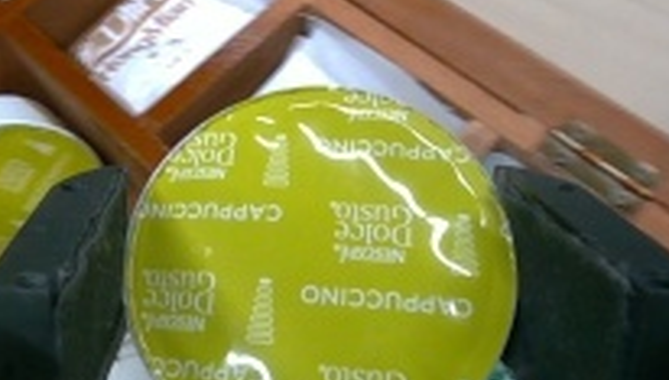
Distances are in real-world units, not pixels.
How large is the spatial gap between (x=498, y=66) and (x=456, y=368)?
11.7 cm

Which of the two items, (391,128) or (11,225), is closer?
(391,128)

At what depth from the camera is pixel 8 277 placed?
0.215 feet

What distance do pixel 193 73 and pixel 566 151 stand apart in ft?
0.31

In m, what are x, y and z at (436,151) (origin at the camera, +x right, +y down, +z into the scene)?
(0.012, -0.005, 0.086)

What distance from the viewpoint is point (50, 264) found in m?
0.07

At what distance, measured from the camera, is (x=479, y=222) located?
0.09 meters

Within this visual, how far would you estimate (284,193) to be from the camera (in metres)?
0.08

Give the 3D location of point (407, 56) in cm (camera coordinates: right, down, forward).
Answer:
(1.8, -3.4, 18.1)

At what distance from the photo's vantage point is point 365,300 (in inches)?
3.20

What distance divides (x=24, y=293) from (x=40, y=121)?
135 mm

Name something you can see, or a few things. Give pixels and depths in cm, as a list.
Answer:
- capsule [316, 271]: 8.2 cm

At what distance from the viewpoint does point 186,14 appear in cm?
21.0

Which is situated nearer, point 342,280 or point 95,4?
point 342,280

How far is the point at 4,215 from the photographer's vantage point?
19.4 centimetres

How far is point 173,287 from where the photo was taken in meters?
0.08

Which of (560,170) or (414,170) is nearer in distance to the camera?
(414,170)

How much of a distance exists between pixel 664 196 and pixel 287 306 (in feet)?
0.38
